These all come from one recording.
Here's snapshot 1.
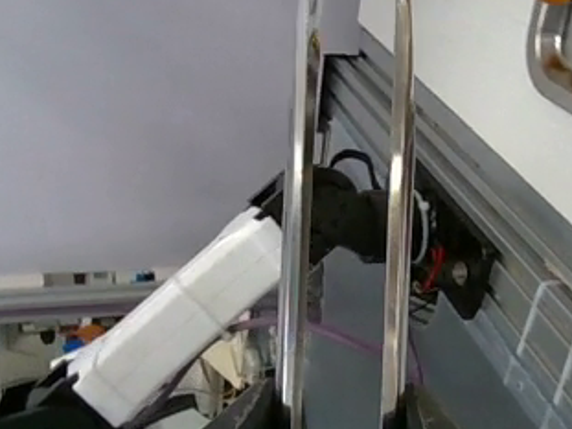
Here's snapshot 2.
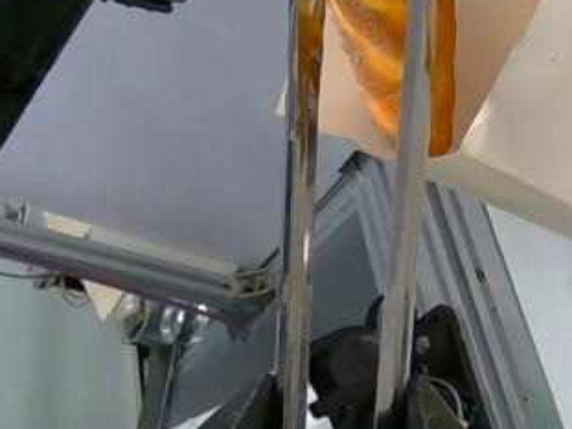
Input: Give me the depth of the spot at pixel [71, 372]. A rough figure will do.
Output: approx. 273 centimetres
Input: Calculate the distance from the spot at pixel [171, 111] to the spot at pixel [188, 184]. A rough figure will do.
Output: approx. 10 centimetres
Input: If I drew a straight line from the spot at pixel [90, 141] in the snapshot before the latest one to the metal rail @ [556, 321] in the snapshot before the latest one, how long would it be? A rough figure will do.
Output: approx. 58 centimetres
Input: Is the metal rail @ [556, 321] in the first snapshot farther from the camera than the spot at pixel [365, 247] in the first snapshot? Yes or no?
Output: no
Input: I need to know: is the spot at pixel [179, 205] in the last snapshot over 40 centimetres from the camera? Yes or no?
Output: yes
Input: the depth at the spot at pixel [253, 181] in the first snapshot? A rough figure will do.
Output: approx. 93 centimetres
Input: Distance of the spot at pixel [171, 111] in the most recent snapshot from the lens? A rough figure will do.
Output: approx. 70 centimetres
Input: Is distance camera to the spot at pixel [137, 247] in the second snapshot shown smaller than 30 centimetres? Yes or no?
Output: no
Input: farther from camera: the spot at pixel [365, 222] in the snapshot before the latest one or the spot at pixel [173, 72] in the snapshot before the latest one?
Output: the spot at pixel [173, 72] in the snapshot before the latest one
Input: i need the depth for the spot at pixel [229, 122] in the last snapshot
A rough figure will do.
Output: approx. 72 centimetres
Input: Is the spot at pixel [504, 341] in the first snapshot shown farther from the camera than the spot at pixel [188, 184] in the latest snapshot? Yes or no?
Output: no
